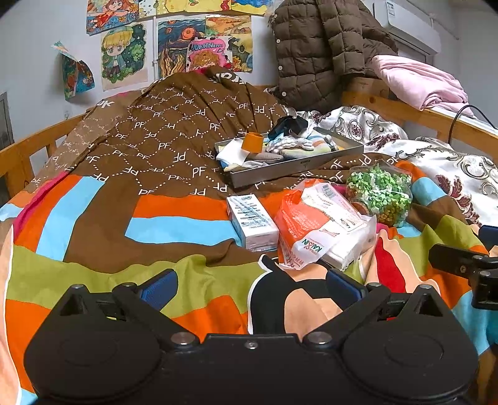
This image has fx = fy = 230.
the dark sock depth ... 54 cm
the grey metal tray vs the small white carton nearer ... the small white carton
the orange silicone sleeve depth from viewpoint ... 54 cm
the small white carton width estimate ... 6 cm
